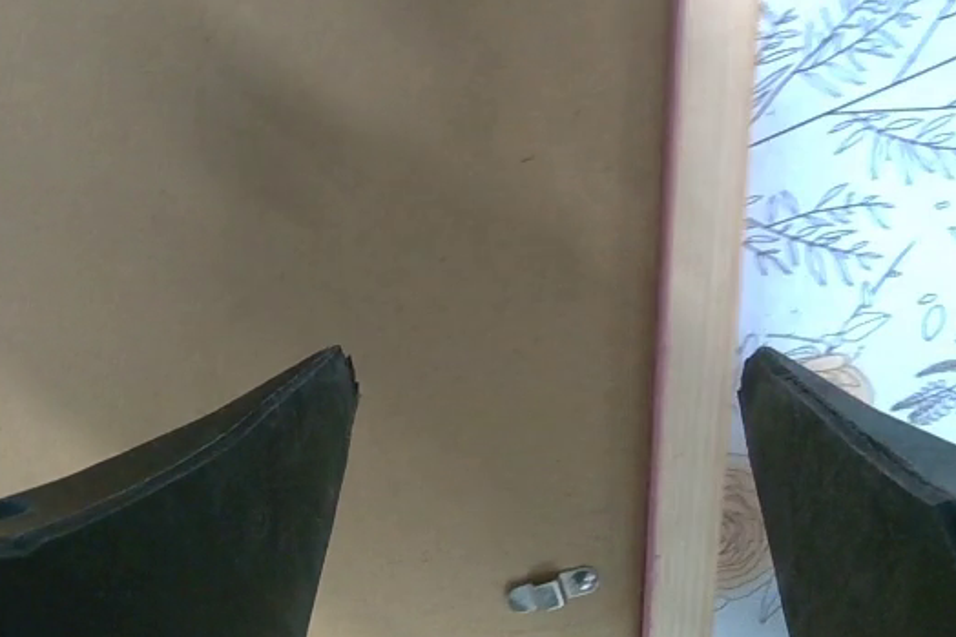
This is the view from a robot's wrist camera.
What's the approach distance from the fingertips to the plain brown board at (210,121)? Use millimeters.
55 millimeters

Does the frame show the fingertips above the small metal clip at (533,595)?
yes

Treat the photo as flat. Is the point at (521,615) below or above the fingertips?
below

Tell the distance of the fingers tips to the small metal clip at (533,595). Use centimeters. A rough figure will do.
8 centimeters

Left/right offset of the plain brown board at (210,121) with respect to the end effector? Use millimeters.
left 74 millimeters

